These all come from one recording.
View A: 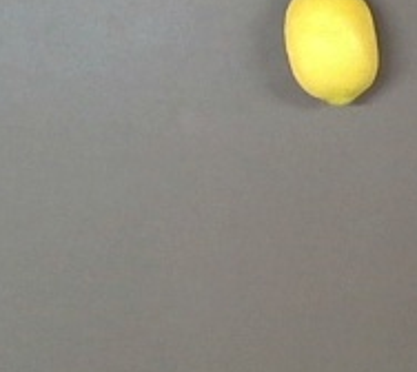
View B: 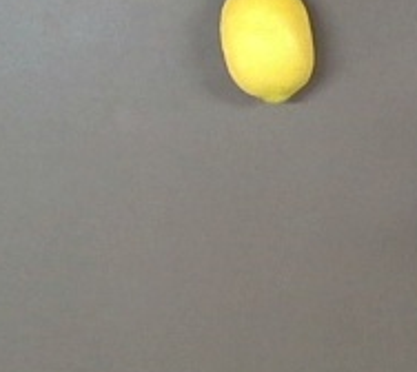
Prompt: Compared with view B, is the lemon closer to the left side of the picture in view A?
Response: no

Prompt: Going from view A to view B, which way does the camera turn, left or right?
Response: right

